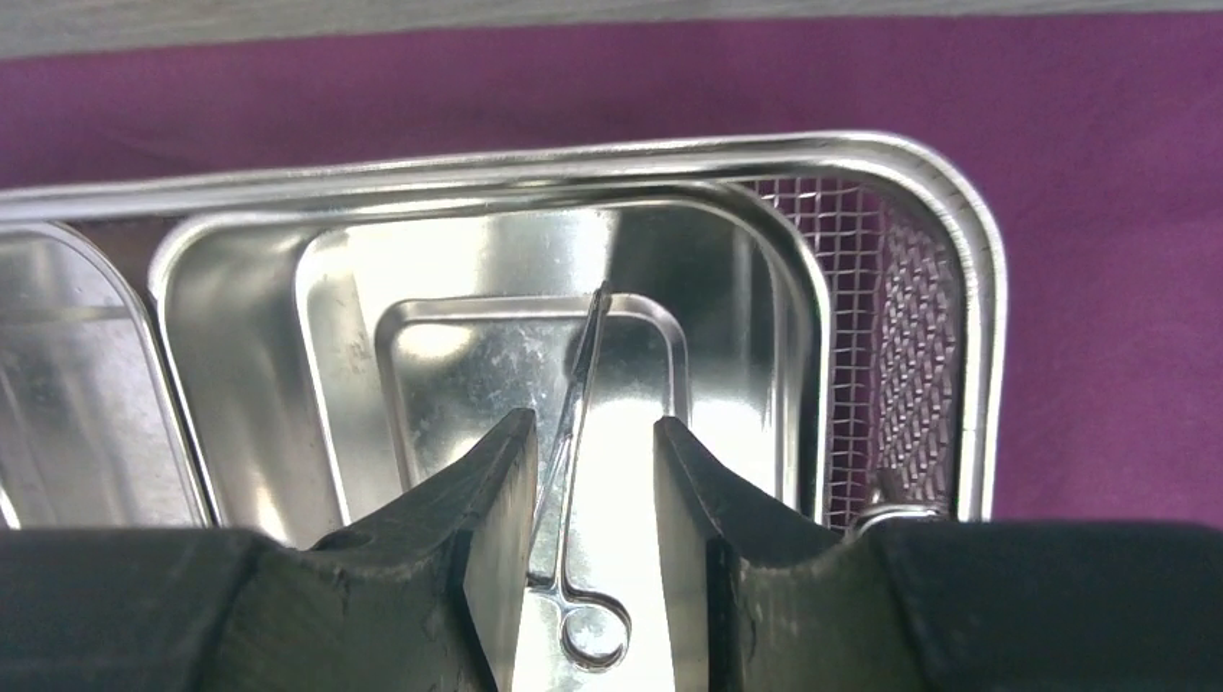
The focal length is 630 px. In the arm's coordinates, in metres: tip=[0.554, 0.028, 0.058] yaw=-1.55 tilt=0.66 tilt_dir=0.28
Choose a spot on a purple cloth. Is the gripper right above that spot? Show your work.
Purple cloth: pixel (1067, 107)
Going straight down, the gripper lands at: (614, 391)
Offset right in the image ≈ 0.106 m
Offset up in the image ≈ 0.075 m
Image right, in the arm's axes = (cos(yaw), sin(yaw)) = (cos(-1.55), sin(-1.55)) = (0.021, -1.000)
Image up, in the arm's axes = (-sin(yaw), cos(yaw)) = (1.000, 0.021)
Move = offset right × image right + offset up × image up = 0.106 × (0.021, -1.000) + 0.075 × (1.000, 0.021) = (0.077, -0.104) m
Goal = tip + move = (0.554, 0.028) + (0.077, -0.104) = (0.631, -0.076) m
Distance to move = √(0.077² + (-0.104)²) = 0.129 m
Lined up (within 0.02 m)? 0.129 ≥ 0.02, so no
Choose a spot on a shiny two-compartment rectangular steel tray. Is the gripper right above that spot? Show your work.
Shiny two-compartment rectangular steel tray: pixel (371, 289)
Going straight down, the gripper lands at: (614, 391)
Offset right in the image ≈ -0.074 m
Offset up in the image ≈ 0.028 m
Image right, in the arm's axes = (cos(yaw), sin(yaw)) = (cos(-1.55), sin(-1.55)) = (0.021, -1.000)
Image up, in the arm's axes = (-sin(yaw), cos(yaw)) = (1.000, 0.021)
Move = offset right × image right + offset up × image up = -0.074 × (0.021, -1.000) + 0.028 × (1.000, 0.021) = (0.026, 0.075) m
Goal = tip + move = (0.554, 0.028) + (0.026, 0.075) = (0.580, 0.103) m
Distance to move = √(0.026² + 0.075²) = 0.079 m
Lined up (within 0.02 m)? 0.079 ≥ 0.02, so no
